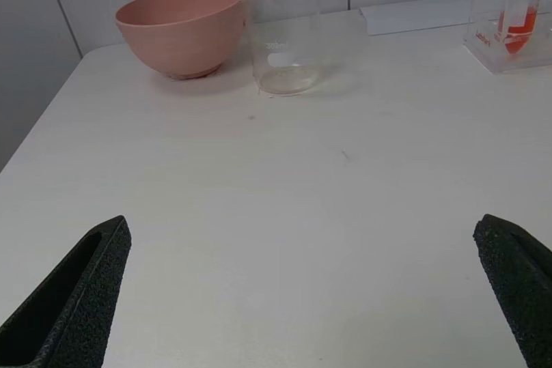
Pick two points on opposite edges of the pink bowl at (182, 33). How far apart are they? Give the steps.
Real size ~ 12.2 cm
Opposite edges: (125, 39), (239, 39)
Apparent size = 239 - 125 = 114 px
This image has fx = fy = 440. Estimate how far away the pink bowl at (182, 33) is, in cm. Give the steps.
Distance from the camera = focal length * real size / apparent size = 440 * 12.2 / 114 = 47.1 cm
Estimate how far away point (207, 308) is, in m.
0.270
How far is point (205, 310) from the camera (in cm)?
26.9
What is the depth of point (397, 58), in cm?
46.7
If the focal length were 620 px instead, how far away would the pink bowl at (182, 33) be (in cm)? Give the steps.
Distance from the camera = focal length * real size / apparent size = 620 * 12.2 / 114 = 66.4 cm
